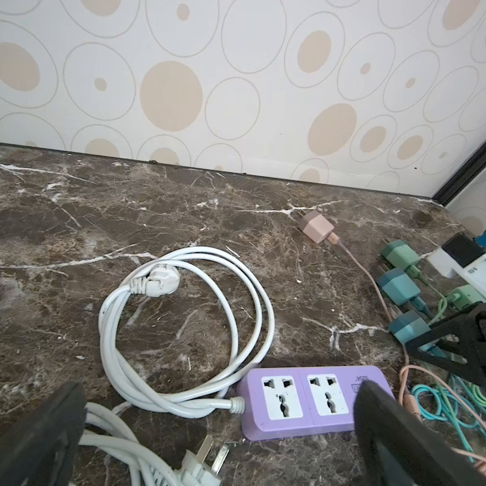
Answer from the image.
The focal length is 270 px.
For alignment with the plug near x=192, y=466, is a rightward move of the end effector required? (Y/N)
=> N.
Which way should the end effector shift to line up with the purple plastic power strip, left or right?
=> The purple plastic power strip? right.
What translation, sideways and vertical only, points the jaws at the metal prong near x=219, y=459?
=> Move 0.4 centimeters right and 16.0 centimeters down to align with the metal prong near x=219, y=459.
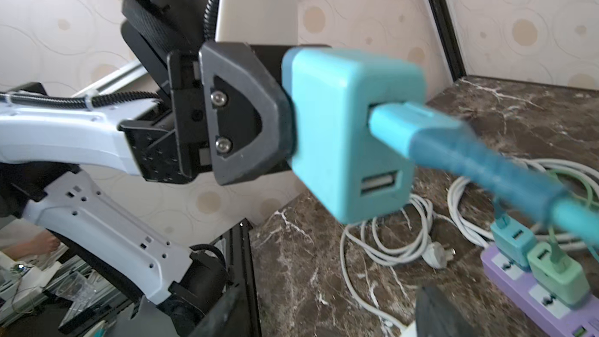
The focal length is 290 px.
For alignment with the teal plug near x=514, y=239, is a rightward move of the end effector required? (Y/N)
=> Y.
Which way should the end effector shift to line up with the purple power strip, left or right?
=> The purple power strip? right.
